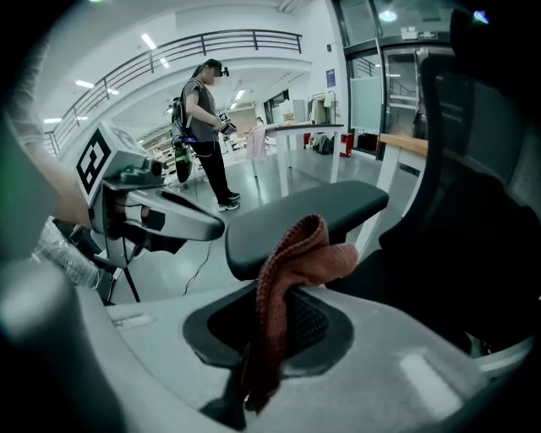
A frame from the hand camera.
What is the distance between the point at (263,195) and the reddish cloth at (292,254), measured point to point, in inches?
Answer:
61.6 in
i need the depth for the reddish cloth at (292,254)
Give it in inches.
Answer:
3.4 in
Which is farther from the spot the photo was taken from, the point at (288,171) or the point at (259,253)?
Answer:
The point at (288,171)
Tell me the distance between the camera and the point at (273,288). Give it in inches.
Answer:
3.4 in
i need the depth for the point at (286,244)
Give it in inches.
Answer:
3.6 in
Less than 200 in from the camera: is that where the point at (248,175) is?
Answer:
Yes
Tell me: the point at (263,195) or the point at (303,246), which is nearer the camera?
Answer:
The point at (303,246)
